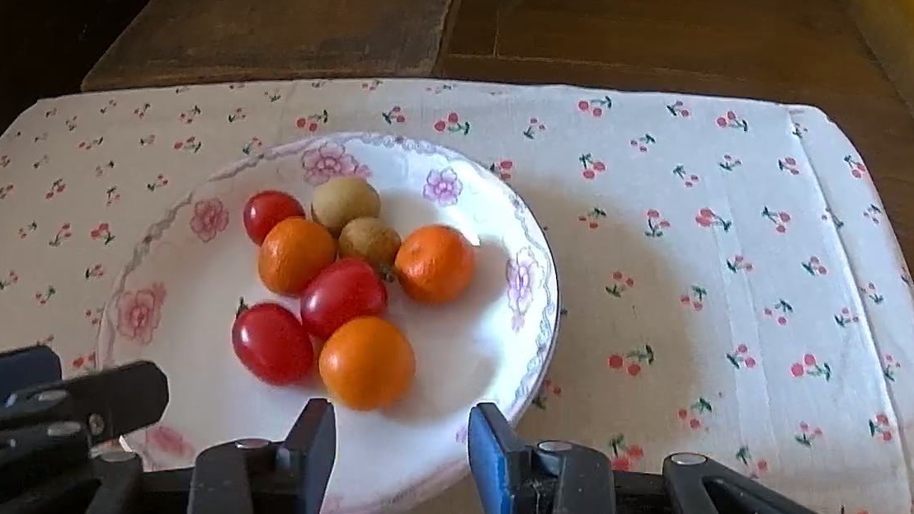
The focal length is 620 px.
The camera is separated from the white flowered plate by 24 centimetres.
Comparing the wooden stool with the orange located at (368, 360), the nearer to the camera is the orange.
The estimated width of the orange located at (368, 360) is 3 centimetres.
